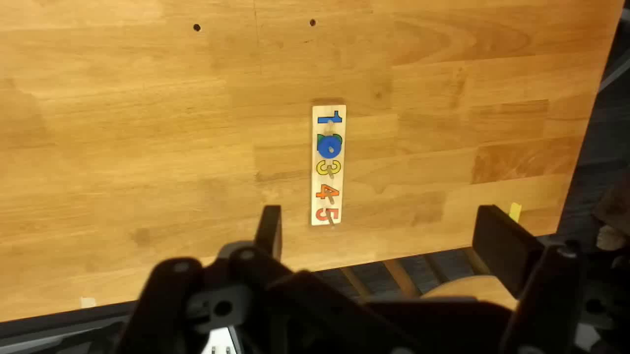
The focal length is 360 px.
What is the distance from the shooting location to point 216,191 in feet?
1.944

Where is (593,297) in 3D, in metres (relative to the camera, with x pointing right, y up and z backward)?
(0.086, -0.037, -0.112)

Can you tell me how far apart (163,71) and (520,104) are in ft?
1.911

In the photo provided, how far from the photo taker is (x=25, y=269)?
596 millimetres

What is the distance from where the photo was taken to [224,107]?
0.540 meters

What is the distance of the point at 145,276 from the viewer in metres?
0.637

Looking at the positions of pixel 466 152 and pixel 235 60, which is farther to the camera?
pixel 466 152

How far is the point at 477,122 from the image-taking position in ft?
2.053

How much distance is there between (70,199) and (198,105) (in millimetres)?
251

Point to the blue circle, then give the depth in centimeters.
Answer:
(324, 148), 59.7 centimeters

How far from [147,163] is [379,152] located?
372 millimetres

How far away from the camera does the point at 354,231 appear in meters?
0.674

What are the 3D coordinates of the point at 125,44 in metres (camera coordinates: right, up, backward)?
(-0.256, 0.181, -0.488)

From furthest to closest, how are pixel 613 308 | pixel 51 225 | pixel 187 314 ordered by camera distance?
pixel 51 225 → pixel 613 308 → pixel 187 314

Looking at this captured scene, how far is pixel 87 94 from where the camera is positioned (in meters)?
0.505

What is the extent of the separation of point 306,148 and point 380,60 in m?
0.178

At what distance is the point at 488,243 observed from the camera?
15.0 cm

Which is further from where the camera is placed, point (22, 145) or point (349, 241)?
point (349, 241)
